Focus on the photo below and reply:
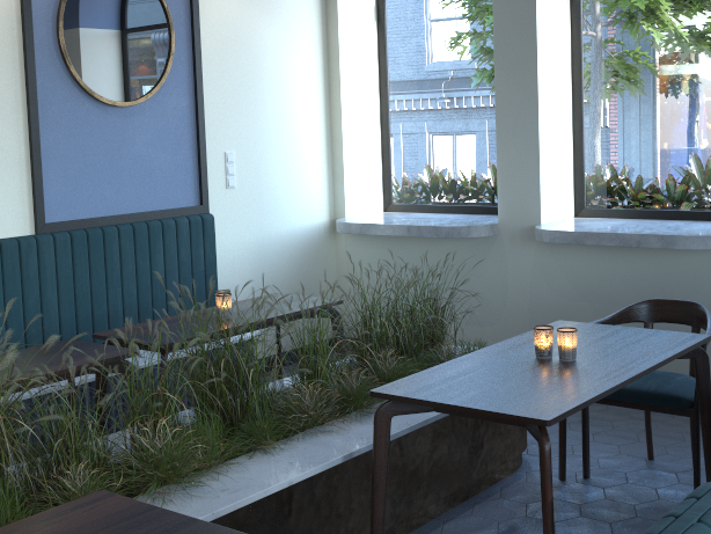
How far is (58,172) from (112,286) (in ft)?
2.43

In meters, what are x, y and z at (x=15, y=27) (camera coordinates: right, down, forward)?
(-1.83, -1.29, 5.46)

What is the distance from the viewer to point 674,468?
4.95m

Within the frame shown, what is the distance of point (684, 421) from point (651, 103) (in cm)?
208

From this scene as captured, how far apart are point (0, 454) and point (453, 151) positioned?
4818mm

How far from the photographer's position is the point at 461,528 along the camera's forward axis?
4325mm

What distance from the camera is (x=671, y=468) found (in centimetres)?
495

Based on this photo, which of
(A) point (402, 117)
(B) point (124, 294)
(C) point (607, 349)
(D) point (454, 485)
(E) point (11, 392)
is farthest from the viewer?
(A) point (402, 117)

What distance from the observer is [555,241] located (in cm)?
624

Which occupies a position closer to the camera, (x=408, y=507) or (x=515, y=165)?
(x=408, y=507)

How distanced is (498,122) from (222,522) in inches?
157

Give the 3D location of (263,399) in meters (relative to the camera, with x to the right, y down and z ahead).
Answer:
(-0.36, 0.52, 4.09)

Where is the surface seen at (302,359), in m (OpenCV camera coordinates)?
(-0.22, 0.39, 4.36)

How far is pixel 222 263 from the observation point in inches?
267

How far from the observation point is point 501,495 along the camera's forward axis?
4.69 m

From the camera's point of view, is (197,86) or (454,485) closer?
(454,485)

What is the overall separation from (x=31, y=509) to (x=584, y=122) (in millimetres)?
4701

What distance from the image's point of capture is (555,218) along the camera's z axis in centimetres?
677

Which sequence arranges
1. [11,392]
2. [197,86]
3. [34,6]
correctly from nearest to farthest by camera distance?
1. [11,392]
2. [34,6]
3. [197,86]

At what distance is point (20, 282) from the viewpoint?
5.50m

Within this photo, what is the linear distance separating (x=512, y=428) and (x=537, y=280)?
1.96 meters

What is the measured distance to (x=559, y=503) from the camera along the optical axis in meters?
4.57
